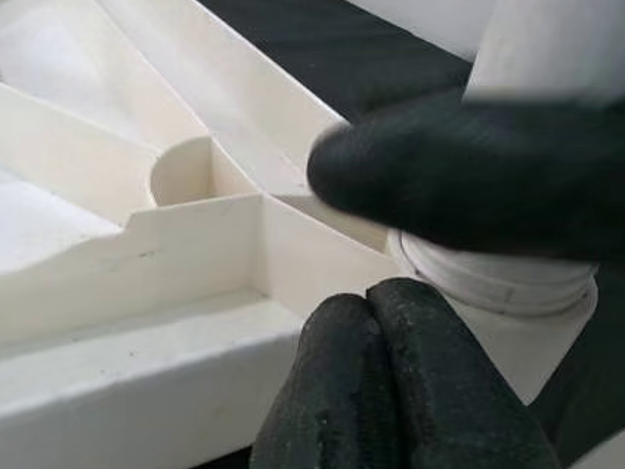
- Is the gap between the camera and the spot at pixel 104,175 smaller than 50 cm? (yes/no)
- Yes.
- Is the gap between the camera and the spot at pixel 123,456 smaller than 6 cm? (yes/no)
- No.
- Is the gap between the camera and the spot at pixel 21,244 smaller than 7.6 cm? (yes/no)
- No.
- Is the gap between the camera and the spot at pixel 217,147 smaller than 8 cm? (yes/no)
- No.
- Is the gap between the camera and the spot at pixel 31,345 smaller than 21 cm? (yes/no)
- Yes.
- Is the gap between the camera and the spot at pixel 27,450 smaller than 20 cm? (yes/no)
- Yes.
